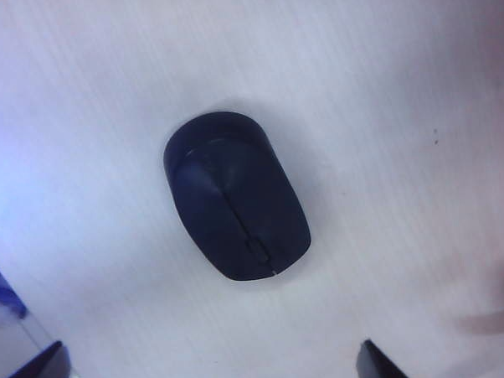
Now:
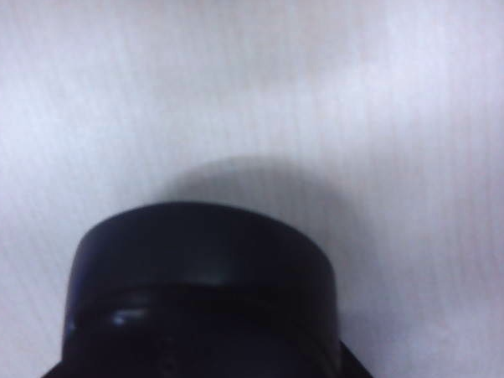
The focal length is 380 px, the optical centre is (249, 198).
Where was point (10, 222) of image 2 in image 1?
[133, 168]
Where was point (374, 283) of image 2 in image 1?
[299, 151]
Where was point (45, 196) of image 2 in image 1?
[149, 150]
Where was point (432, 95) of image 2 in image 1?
[294, 66]
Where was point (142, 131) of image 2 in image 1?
[189, 108]
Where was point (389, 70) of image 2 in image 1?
[277, 61]
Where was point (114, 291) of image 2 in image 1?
[196, 160]
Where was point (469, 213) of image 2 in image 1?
[324, 108]
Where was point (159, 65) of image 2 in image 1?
[191, 79]
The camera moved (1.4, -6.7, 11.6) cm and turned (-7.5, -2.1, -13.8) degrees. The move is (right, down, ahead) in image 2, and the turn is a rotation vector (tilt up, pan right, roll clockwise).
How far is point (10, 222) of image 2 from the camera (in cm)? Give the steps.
In image 1: (133, 168)
Lens distortion: small
Corrected for the turn = (133, 168) rotated by (7.5, 2.1, 13.8) degrees = (162, 92)
Disparity in x = 162 - 10 = 152 px
Pixels from centre = 162 - 249 = -87 px
Depth = (focal length × move right - pixels from centre × move ahead) / disparity = (380 × 1.4 - (-87) × 11.6) / 152 = (532 - (-1009.2)) / 152 = 1541.2 / 152 = 10.1 cm
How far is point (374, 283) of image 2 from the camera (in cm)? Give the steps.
In image 1: (299, 151)
Lens distortion: small
Corrected for the turn = (299, 151) rotated by (7.5, 2.1, 13.8) degrees = (331, 115)
Disparity in y = 115 - 283 = -168 px
Pixels from centre = 115 - 198 = -83 px
Depth = (focal length × move down - pixels from centre × move ahead) / disparity = (380 × (-6.7) - (-83) × 11.6) / (-168) = (-2546 - (-962.8)) / (-168) = -1583.2 / (-168) = 9.4 cm
